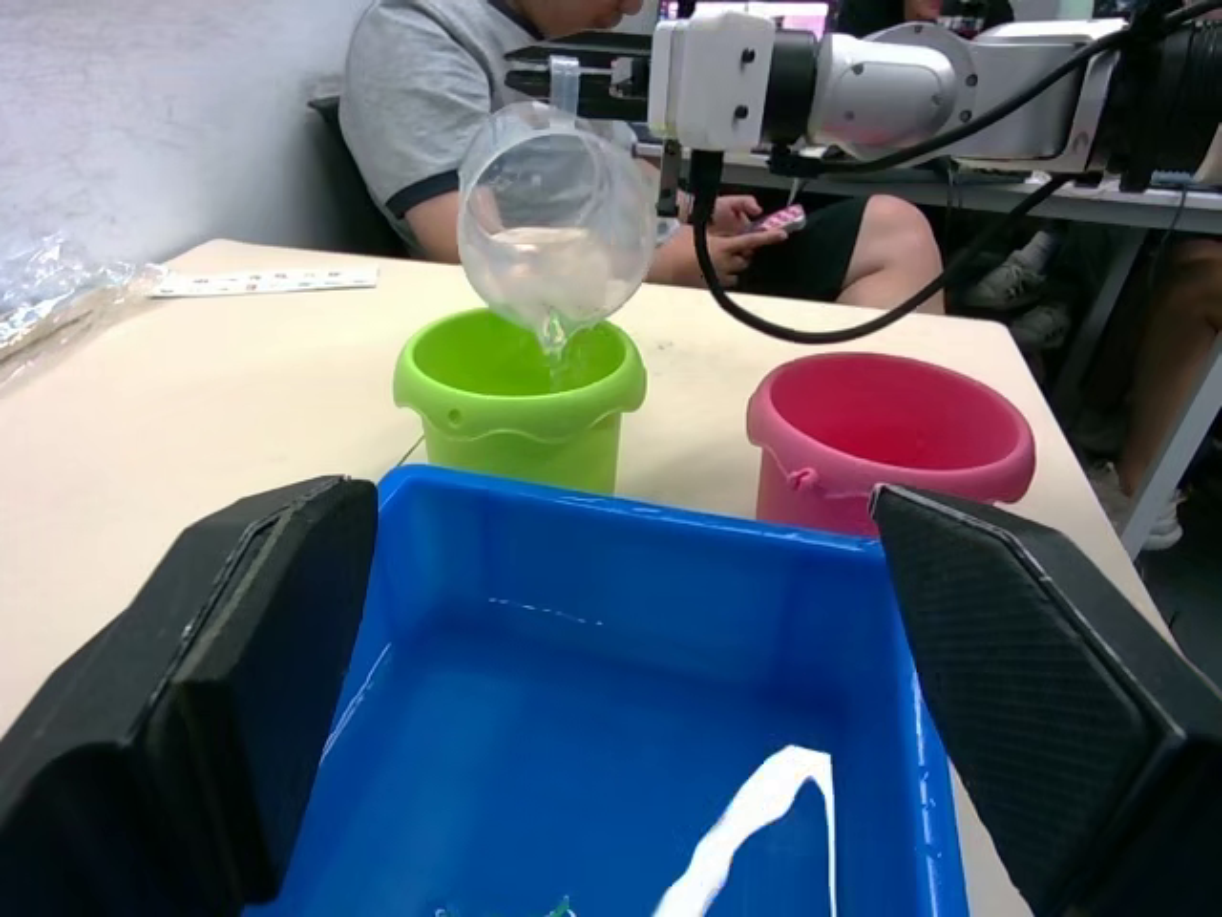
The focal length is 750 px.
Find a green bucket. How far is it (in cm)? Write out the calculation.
Location: (503, 415)
Edges: (396, 373), (626, 412)
Size in pixels = sqrt((626 - 396)**2 + (412 - 373)**2) = 233 px
Real size ~ 10.3 cm
Distance from the camera = focal length * real size / size in pixels = 750 * 10.3 / 233 = 33.2 cm
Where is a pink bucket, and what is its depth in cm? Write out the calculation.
Location: (829, 453)
Edges: (755, 444), (1033, 444)
Size in pixels = 1033 - 755 = 278 px
Real size ~ 10.7 cm
Distance from the camera = focal length * real size / size in pixels = 750 * 10.7 / 278 = 28.9 cm
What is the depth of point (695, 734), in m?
0.278
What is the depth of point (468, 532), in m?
0.296
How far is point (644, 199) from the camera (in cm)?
33.4
